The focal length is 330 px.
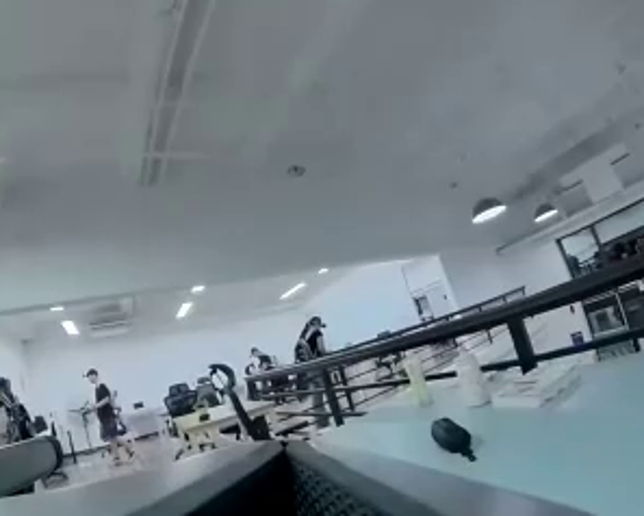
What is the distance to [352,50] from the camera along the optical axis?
291.7cm

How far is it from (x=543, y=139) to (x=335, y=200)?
3.895m

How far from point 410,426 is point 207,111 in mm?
3257

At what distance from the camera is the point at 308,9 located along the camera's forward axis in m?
2.378

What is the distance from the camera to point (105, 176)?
3.113m

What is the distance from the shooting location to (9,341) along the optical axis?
4.017 meters

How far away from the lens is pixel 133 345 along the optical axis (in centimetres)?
509.4

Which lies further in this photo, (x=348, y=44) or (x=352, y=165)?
(x=352, y=165)

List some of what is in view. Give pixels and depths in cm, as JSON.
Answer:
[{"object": "case", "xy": [456, 436], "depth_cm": 67.8}]

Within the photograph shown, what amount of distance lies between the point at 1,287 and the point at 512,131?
7.044m

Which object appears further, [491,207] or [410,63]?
[491,207]

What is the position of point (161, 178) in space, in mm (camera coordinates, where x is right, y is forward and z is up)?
(-1831, 3464, 934)

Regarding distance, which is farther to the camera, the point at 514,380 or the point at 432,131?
the point at 432,131

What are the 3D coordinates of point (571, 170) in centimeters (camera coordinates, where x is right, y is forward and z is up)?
(477.7, 548.8, 170.0)

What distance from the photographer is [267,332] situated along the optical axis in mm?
6328

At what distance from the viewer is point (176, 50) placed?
220.1 centimetres

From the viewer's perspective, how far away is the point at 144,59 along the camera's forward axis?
2.054 meters

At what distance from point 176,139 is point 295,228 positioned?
1873 mm
